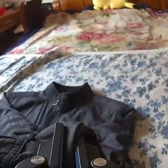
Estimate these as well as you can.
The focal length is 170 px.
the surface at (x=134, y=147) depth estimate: 0.372 metres
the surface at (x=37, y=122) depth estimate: 0.485 metres
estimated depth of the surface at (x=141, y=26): 1.230 metres
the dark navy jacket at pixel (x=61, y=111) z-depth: 0.508 metres
